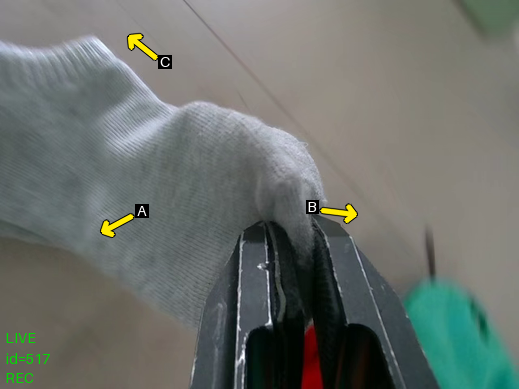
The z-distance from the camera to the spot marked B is 21.2 cm.
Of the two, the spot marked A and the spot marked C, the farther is the spot marked C.
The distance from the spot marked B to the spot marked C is 17.0 cm.
